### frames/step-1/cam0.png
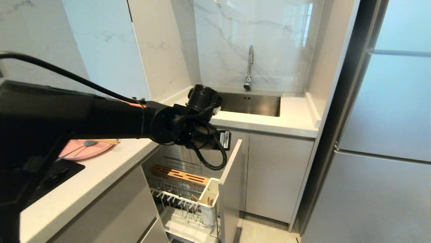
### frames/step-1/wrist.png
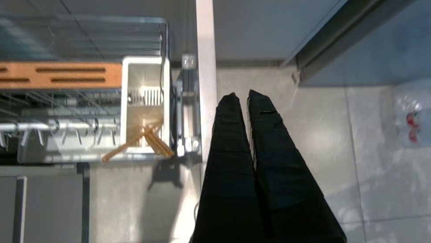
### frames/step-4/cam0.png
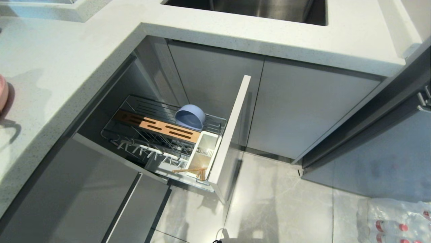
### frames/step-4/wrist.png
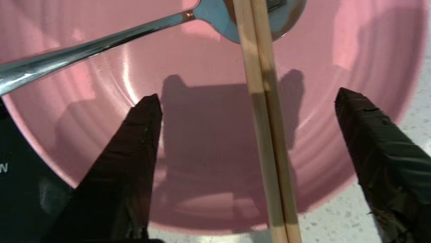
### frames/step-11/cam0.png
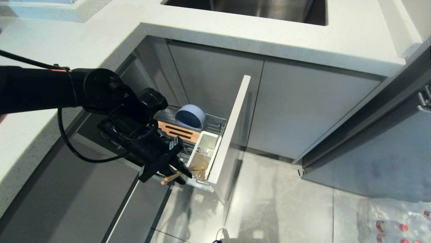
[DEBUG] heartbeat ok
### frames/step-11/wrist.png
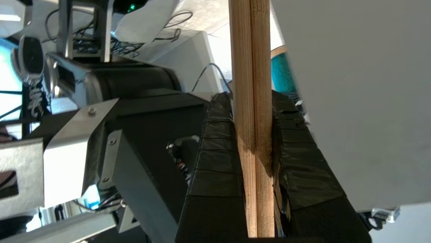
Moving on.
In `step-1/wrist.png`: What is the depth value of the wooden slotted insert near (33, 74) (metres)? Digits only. 0.464
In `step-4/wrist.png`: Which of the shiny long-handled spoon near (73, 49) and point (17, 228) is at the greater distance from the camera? point (17, 228)
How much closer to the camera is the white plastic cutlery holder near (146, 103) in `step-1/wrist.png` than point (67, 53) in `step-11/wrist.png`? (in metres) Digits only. 0.198
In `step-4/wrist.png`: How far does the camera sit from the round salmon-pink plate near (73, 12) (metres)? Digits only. 0.138
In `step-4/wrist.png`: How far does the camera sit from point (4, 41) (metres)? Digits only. 0.125
